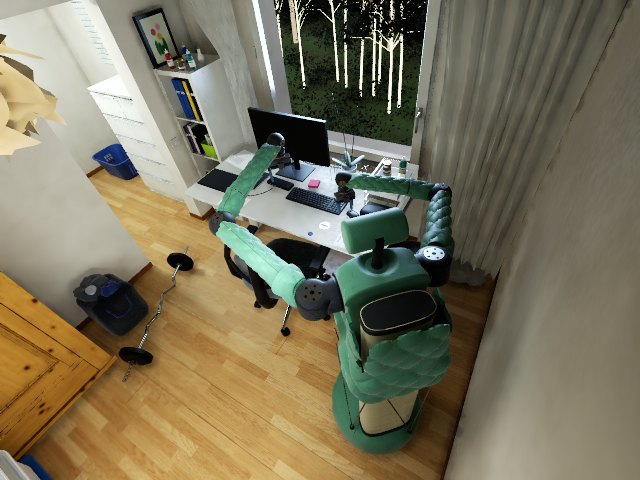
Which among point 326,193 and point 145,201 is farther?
point 145,201

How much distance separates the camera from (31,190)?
2116mm

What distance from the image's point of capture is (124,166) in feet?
13.239

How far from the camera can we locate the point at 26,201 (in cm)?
211.1

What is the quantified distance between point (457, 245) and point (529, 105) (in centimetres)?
117.4

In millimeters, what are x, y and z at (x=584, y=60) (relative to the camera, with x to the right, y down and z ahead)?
(1207, -819, 1489)

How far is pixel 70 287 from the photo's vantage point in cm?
251.7

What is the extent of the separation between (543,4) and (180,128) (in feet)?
8.655

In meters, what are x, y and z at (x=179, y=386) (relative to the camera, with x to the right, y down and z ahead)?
(-0.985, 1.027, 2.286)

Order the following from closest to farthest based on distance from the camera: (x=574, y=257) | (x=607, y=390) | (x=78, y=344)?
1. (x=607, y=390)
2. (x=574, y=257)
3. (x=78, y=344)

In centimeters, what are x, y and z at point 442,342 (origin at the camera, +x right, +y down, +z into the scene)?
(38.6, 32.3, 102.8)

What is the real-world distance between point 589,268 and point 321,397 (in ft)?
5.908

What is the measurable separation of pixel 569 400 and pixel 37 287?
9.876 ft

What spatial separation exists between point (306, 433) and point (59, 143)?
2471 millimetres

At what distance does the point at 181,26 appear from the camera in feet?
8.660

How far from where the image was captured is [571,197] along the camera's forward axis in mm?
1156

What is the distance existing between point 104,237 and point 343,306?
2.332m

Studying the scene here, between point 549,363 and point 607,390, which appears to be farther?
point 549,363

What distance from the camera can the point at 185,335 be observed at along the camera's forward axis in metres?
2.559

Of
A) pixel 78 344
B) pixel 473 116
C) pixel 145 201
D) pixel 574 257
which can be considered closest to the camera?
pixel 574 257

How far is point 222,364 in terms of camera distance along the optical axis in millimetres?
2365

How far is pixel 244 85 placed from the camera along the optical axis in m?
2.580

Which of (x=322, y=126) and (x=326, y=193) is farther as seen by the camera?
(x=326, y=193)
